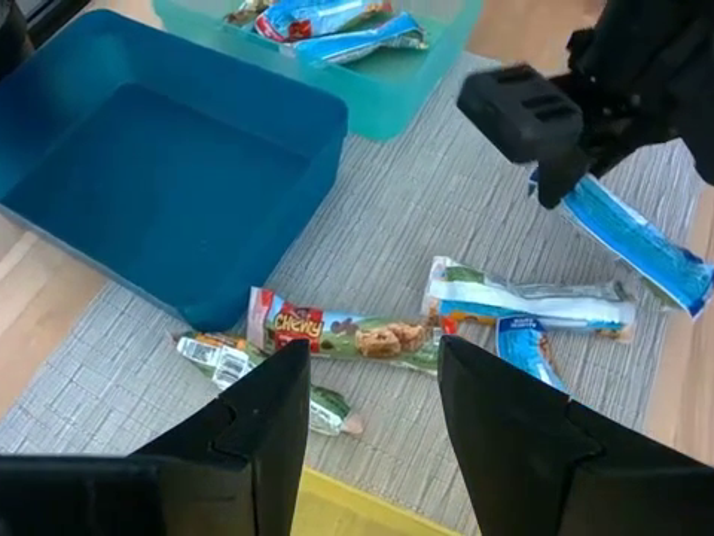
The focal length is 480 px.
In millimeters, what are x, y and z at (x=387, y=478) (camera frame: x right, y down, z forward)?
(18, 126, 287)

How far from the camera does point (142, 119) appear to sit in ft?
1.372

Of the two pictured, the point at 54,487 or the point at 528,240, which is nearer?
the point at 54,487

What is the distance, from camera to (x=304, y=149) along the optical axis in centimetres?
39.6

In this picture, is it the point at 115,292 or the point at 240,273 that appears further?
the point at 115,292

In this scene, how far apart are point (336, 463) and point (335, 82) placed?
27.5 cm

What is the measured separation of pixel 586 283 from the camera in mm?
352

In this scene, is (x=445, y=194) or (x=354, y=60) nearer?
(x=445, y=194)

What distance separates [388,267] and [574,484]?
0.298 meters

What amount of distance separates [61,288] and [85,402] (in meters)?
0.093

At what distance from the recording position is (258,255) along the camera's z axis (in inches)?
11.87

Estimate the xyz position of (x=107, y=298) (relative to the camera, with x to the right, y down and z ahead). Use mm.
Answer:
(-182, 22, 336)

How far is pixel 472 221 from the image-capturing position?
1.236ft

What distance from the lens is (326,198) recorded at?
38.0 centimetres

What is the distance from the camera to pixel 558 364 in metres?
0.324

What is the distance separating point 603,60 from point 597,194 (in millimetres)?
88

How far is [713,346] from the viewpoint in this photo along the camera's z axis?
0.335 meters

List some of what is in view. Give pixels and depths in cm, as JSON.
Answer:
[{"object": "bright blue granola bar", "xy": [632, 235], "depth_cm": 30.2}]
